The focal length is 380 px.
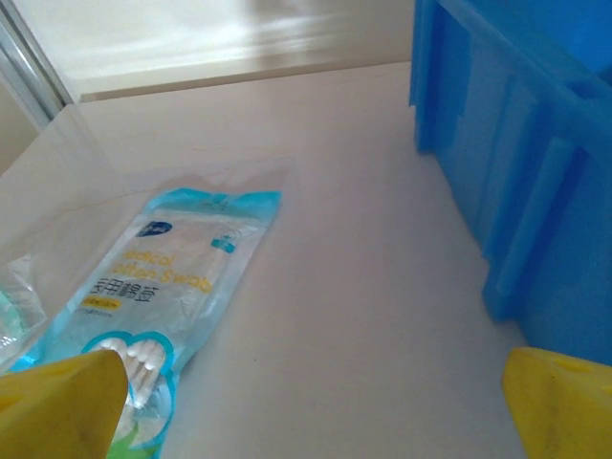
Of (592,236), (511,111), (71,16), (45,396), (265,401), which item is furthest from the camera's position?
(71,16)

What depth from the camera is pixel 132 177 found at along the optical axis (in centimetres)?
29.7

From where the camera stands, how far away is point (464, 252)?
0.676 ft

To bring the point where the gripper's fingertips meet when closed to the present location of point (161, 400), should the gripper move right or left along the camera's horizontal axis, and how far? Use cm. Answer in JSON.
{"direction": "left", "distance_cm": 6.3}

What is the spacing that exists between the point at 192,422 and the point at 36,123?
41.2 centimetres

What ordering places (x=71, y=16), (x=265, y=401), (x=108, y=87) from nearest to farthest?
1. (x=265, y=401)
2. (x=71, y=16)
3. (x=108, y=87)

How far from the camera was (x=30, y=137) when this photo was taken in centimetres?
41.1

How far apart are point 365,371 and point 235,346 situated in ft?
0.209

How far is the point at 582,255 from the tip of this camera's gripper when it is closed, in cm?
8.9

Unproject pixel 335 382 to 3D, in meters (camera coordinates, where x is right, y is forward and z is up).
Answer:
(0.013, 0.166, -0.068)

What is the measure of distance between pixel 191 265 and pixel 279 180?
9.4 centimetres

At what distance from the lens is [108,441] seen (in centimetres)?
8.8

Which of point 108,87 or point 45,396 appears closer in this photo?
point 45,396

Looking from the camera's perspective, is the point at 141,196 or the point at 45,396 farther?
the point at 141,196

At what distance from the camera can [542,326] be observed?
14.8 centimetres

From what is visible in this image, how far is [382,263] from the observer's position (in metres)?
0.208

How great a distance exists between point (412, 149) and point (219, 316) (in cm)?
18.1

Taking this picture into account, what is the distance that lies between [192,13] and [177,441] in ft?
1.270

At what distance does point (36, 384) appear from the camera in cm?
7.4

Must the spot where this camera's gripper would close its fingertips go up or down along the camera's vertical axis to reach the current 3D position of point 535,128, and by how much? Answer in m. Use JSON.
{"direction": "up", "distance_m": 0.067}

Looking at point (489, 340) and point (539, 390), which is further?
point (489, 340)

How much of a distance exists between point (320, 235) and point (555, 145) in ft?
0.452

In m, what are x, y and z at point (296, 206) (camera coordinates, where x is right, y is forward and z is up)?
(-0.006, 0.249, 0.015)

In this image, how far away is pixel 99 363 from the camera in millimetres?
85

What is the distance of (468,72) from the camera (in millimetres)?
182

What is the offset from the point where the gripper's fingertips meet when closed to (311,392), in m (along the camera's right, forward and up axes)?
(0.001, 0.070, -0.037)

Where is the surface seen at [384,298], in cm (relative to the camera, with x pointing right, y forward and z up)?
(4.0, 19.2, -3.6)
